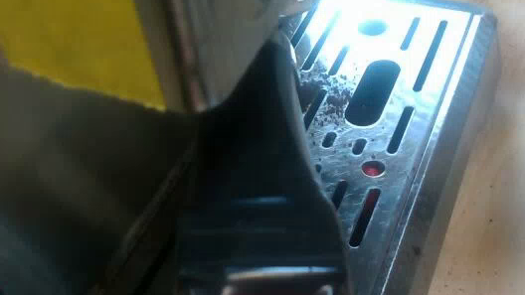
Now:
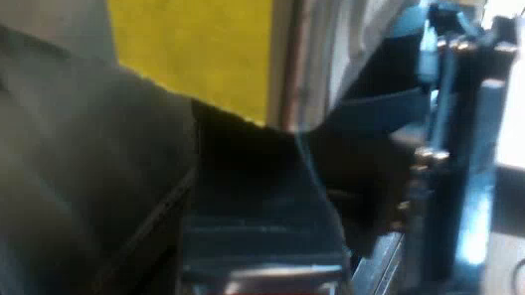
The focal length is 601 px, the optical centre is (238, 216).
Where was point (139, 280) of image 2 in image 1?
[153, 261]
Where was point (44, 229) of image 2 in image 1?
[43, 228]
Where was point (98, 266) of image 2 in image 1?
[110, 254]
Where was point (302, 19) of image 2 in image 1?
out of view
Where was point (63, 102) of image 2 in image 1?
[35, 98]
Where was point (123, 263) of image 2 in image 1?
[135, 247]
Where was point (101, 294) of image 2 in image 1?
[117, 281]
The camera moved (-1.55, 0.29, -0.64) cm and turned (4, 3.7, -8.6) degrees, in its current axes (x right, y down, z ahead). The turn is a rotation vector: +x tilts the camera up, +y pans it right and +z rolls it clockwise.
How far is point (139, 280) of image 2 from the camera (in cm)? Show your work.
Same point in image 1: (153, 261)
Lens distortion: small
With the camera's turn undone = (153, 261) rotated by (-4, -3.7, 8.6) degrees = (103, 288)
Shift in x = 103 - 139 = -36 px
Pixels from centre = 103 - 238 = -135 px
Depth = (focal length · move right - pixels from centre · move ahead) / shift = (601 · (-1.55) - (-135) · (-0.64)) / (-36) = (-931.55 - 86.4) / (-36) = -1017.95 / (-36) = 28.3 cm
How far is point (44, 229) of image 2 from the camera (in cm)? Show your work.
Same point in image 1: (43, 228)
Lens distortion: small
With the camera's turn undone = (43, 228) rotated by (-4, -3.7, 8.6) degrees = (-4, 238)
Shift in x = -4 - 44 = -48 px
Pixels from centre = -4 - 238 = -242 px
Depth = (focal length · move right - pixels from centre · move ahead) / shift = (601 · (-1.55) - (-242) · (-0.64)) / (-48) = (-931.55 - 154.88) / (-48) = -1086.43 / (-48) = 22.6 cm
